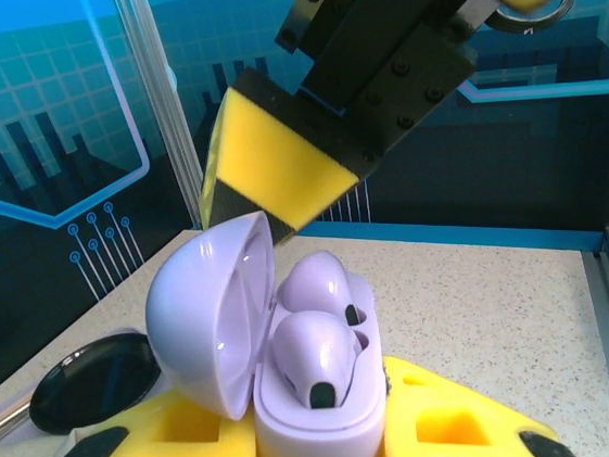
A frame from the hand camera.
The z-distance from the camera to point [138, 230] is 30.4 inches.
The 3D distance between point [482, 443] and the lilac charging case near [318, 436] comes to 1.0 inches.
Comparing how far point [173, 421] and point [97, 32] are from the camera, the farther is point [97, 32].
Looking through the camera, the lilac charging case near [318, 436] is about 2.1 inches away.
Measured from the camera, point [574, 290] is 20.2 inches away.
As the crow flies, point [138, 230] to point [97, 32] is 13.1 inches.
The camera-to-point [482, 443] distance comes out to 2.4 inches.
